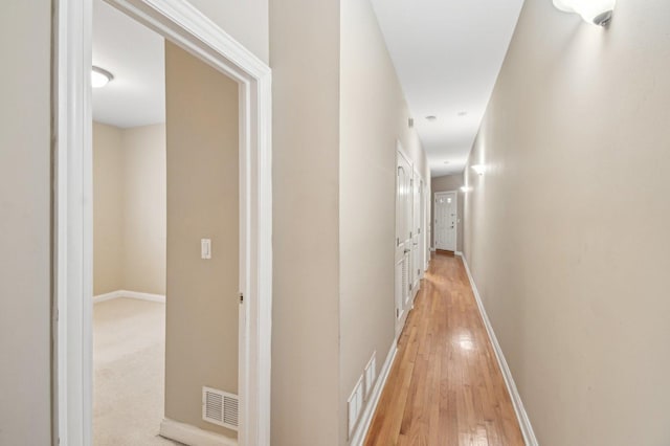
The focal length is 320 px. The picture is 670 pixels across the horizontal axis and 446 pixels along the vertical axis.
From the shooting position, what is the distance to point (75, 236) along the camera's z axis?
782 millimetres

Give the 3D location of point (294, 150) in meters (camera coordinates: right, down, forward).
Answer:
(-0.20, -0.36, 1.60)

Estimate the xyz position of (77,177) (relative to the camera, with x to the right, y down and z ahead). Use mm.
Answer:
(-626, -111, 778)

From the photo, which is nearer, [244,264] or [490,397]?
[244,264]

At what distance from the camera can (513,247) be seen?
92.7 inches

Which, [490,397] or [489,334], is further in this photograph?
[489,334]

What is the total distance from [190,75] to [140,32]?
107 cm

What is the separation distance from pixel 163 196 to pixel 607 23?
530cm

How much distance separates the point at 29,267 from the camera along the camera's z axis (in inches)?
27.9

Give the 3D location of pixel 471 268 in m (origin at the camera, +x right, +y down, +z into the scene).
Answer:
(2.63, 0.88, 6.16)

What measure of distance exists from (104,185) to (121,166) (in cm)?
43

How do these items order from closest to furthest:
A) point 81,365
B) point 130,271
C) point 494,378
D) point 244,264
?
point 81,365 < point 244,264 < point 494,378 < point 130,271

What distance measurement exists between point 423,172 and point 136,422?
607cm

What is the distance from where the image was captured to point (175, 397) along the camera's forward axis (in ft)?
6.34

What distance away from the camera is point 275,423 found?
1632mm

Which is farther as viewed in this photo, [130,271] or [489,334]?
[130,271]

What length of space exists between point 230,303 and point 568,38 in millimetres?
1999

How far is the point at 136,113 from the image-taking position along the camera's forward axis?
4457 millimetres

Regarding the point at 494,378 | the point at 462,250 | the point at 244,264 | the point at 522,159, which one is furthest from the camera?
the point at 462,250

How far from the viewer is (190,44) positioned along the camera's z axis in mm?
1204

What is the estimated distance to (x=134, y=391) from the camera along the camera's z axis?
2.44m

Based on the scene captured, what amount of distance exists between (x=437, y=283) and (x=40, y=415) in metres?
6.03

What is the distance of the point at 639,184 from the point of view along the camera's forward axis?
851mm
